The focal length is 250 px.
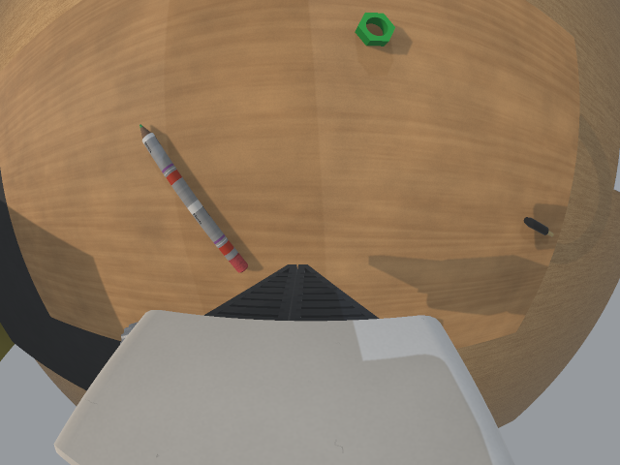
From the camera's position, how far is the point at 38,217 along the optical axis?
0.478ft

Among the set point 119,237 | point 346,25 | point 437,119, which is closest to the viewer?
point 346,25

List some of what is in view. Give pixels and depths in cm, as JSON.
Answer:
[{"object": "nut", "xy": [381, 23], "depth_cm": 10.2}, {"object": "pen", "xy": [192, 201], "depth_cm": 14.0}, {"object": "plug", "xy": [538, 226], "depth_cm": 15.1}]

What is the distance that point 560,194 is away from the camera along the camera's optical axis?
0.15 meters

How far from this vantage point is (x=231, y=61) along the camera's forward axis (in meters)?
0.12

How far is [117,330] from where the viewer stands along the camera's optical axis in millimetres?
201

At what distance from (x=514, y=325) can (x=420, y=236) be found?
0.21 m

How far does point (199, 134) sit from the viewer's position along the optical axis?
13.1cm

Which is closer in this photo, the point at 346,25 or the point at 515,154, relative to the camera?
the point at 346,25

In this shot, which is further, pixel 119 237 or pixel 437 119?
pixel 119 237

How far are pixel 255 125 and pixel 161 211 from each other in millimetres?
89

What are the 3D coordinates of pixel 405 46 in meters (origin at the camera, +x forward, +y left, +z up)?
(0.112, -0.058, 0.113)

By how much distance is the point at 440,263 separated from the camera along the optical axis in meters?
0.17

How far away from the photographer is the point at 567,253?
1.09 meters

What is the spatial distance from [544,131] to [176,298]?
0.34m

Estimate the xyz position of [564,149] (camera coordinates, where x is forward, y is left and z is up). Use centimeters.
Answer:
(13.0, -23.6, 7.7)

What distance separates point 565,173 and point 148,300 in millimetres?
409

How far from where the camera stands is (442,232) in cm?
16.0
